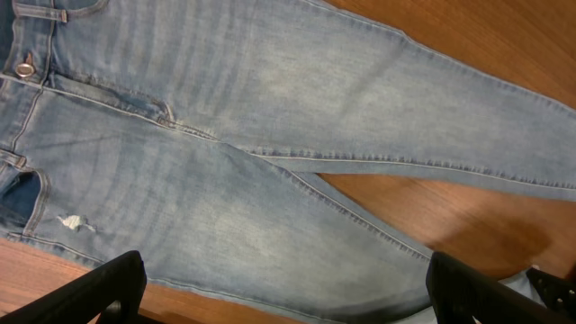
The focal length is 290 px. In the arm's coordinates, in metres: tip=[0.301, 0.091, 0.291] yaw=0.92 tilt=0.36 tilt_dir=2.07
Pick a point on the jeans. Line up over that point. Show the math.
Jeans: at (183, 103)
Where the gripper would land: (253, 158)
Error right in the picture ≈ -0.088 m
Error up in the picture ≈ 0.070 m
Picture right, in the arm's axes = (cos(yaw), sin(yaw)) = (cos(0.92), sin(0.92)) = (0.606, 0.796)
Picture up, in the arm's axes = (-sin(yaw), cos(yaw)) = (-0.796, 0.606)
Move = error right × picture right + error up × picture up = -0.088 × (0.606, 0.796) + 0.070 × (-0.796, 0.606) = (-0.109, -0.028) m
Goal = tip + move = (0.301, 0.091) + (-0.109, -0.028) = (0.192, 0.063) m
Length of the move = √((-0.109)² + (-0.028)²) = 0.113 m
Lined up before moving (within 0.02 m)? 0.113 ≥ 0.02, so no
